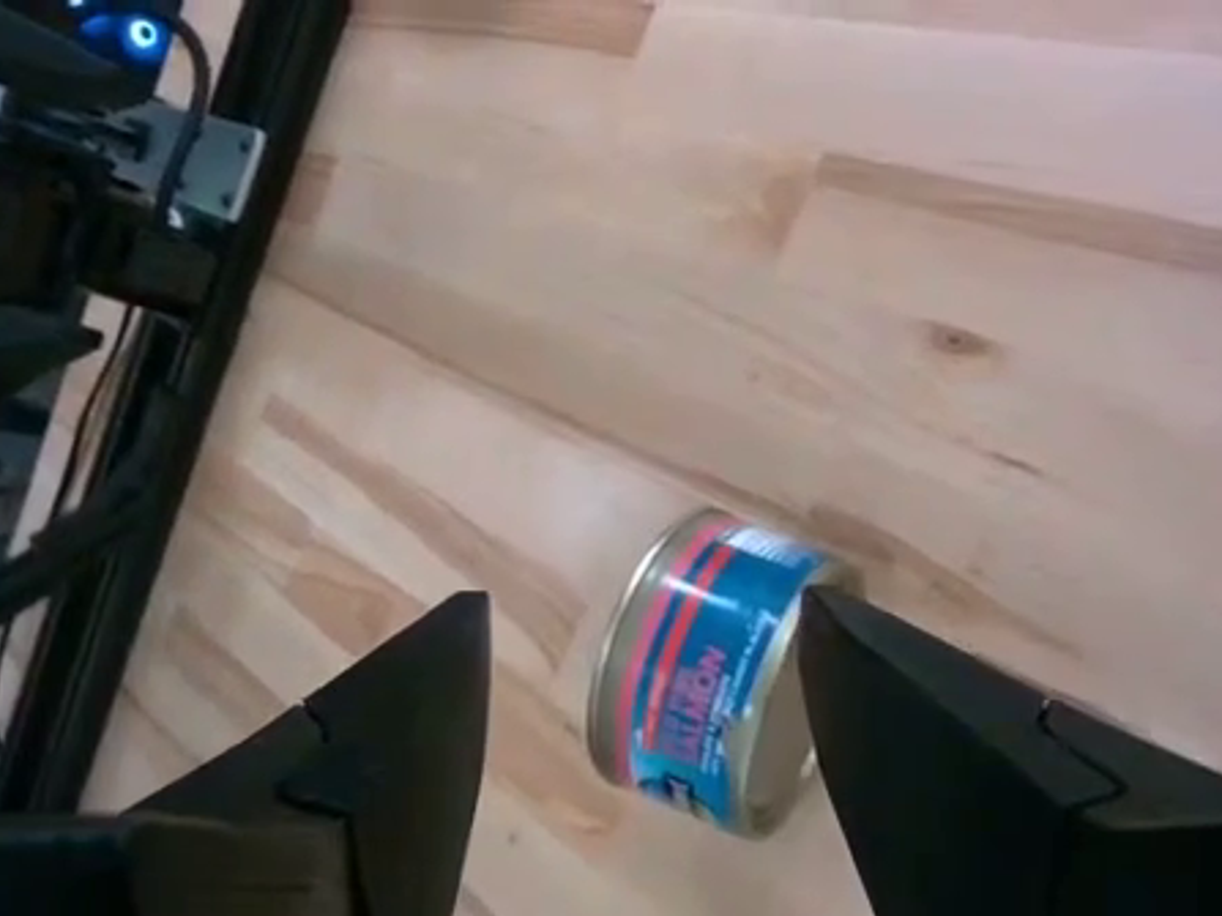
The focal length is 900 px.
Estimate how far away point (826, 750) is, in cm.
9.7
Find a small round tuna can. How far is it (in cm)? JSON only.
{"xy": [701, 739], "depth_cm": 21.9}
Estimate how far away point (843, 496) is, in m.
0.283
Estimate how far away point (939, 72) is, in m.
0.280
